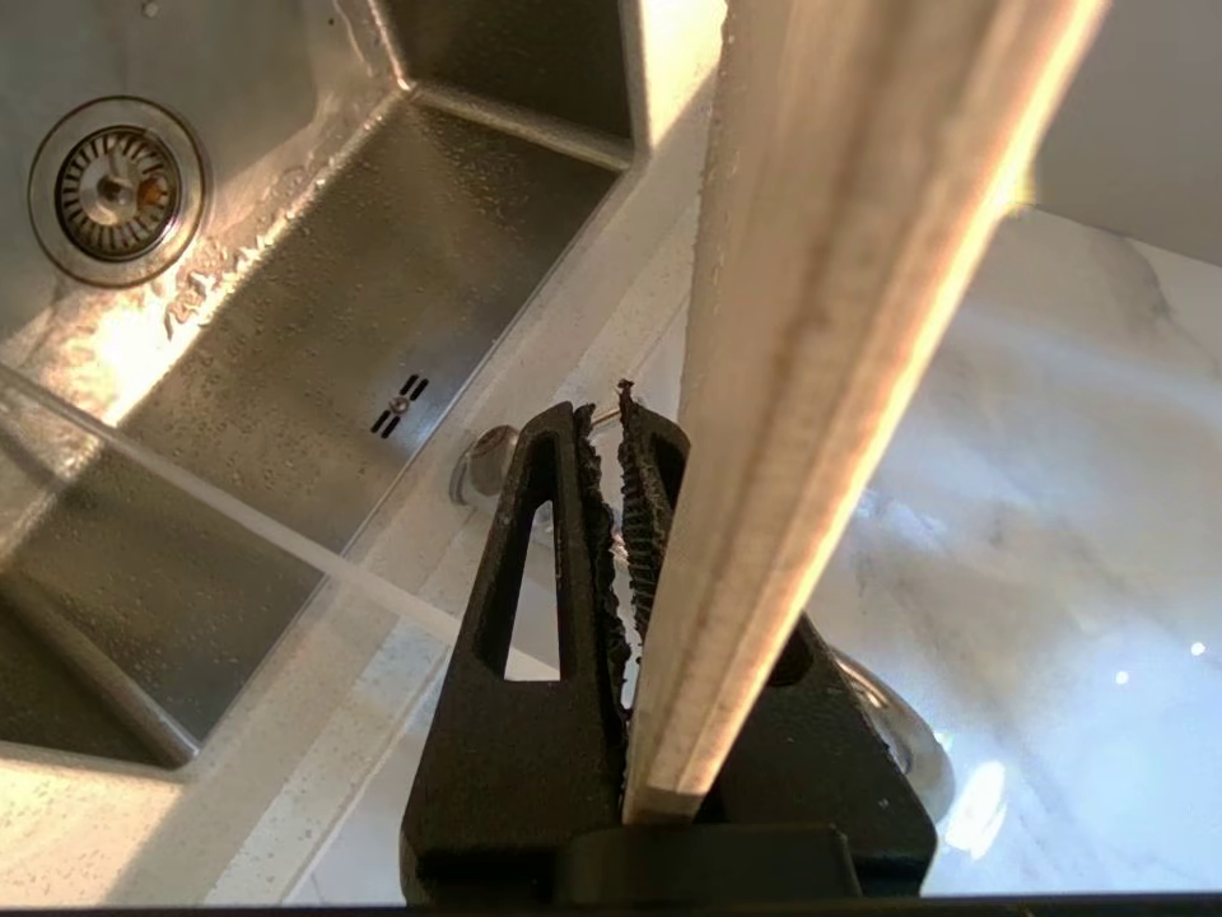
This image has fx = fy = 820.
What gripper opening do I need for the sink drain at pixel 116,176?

Approx. 0.110 m

